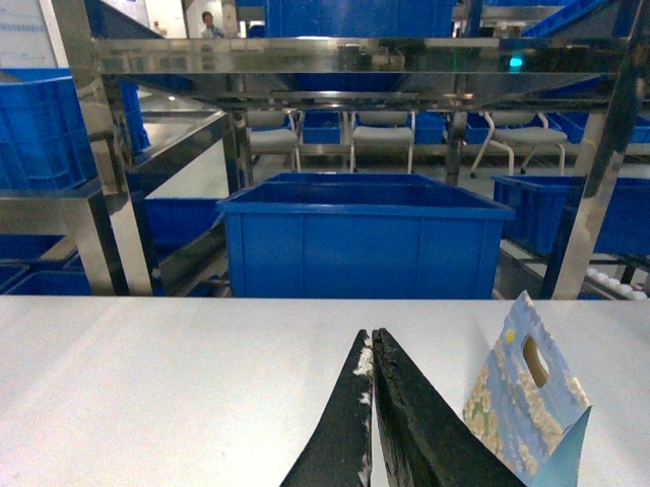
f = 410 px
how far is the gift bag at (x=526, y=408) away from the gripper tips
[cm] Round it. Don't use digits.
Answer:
Twenty-six centimetres
